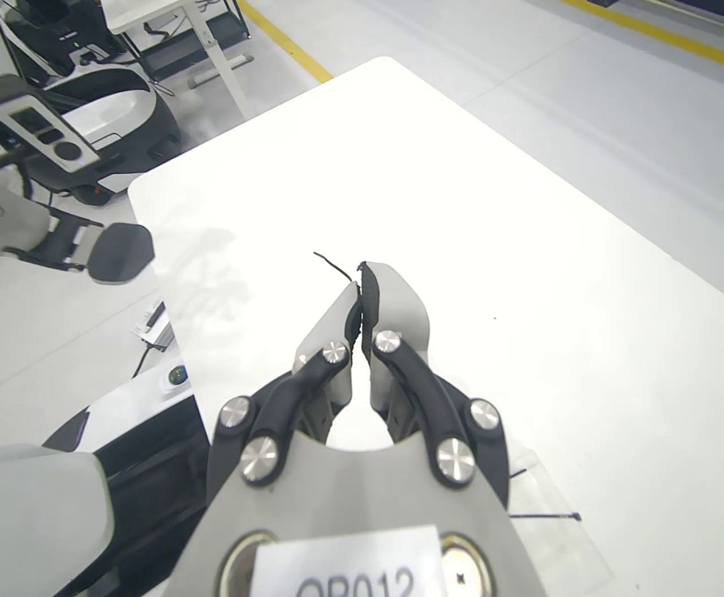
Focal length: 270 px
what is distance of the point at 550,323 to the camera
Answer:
approximately 30.2 centimeters
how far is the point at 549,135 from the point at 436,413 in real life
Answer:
approximately 158.7 centimeters
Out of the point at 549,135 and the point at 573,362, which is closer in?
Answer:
the point at 573,362
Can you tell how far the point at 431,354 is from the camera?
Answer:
approximately 30.5 centimeters
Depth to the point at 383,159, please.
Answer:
approximately 42.2 centimeters
